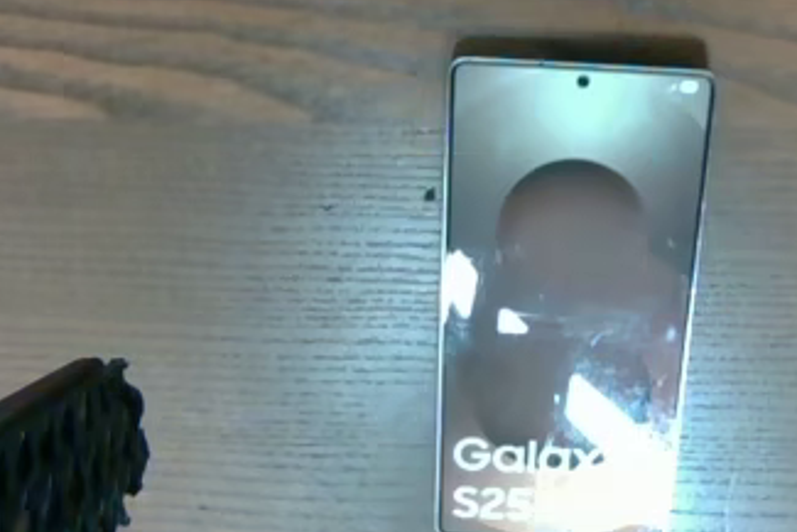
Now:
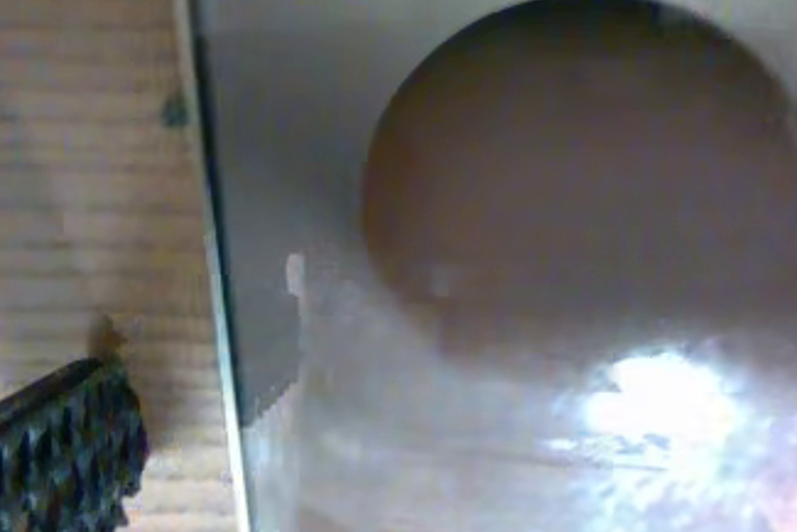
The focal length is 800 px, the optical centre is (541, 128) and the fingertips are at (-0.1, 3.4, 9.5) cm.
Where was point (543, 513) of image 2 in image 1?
[556, 348]
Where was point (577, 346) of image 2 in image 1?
[568, 281]
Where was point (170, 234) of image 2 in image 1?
[423, 241]
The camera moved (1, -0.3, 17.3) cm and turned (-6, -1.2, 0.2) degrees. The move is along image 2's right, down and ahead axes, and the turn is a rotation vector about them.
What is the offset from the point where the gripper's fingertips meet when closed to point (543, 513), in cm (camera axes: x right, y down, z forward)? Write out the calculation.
Same point in image 1: (556, 348)
Lens distortion: small
With the camera's turn undone = (556, 348) rotated by (6, 1.2, -0.2) degrees = (573, 260)
Shift in y = 260 - 513 = -253 px
Pixels from centre = 260 - 128 = 132 px
Depth = (focal length · move down - pixels from centre · move ahead) / shift = (800 · (-0.3) - 132 · 17.3) / (-253) = (-240 - 2283.6) / (-253) = -2523.6 / (-253) = 10.0 cm
Right of the camera = (x - centre x) · depth / focal length = (543 - 541) · 10.0 / 800 = 0.0 cm
Down from the camera = (y - centre y) · depth / focal length = (513 - 128) · 10.0 / 800 = 4.8 cm
From the fingertips = (right, down, depth) - fingertips = (0.0, 4.8, 10.0) - (-0.1, 3.4, 9.5) = (0.1, 1.4, 0.5) cm
Between the fingers? maybe
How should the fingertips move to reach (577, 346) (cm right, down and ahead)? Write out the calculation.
Same point in image 1: (568, 281)
Lens distortion: small
With the camera's turn undone = (568, 281) rotated by (6, 1.2, -0.2) degrees = (585, 196)
Shift in y = 196 - 346 = -150 px
Pixels from centre = 196 - 128 = 68 px
Depth = (focal length · move down - pixels from centre · move ahead) / shift = (800 · (-0.3) - 68 · 17.3) / (-150) = (-240 - 1176.4) / (-150) = -1416.4 / (-150) = 9.4 cm
Right of the camera = (x - centre x) · depth / focal length = (577 - 541) · 9.4 / 800 = 0.4 cm
Down from the camera = (y - centre y) · depth / focal length = (346 - 128) · 9.4 / 800 = 2.6 cm
From the fingertips = (right, down, depth) - fingertips = (0.4, 2.6, 9.4) - (-0.1, 3.4, 9.5) = (0.5, -0.8, -0.1) cm
Between the fingers? yes
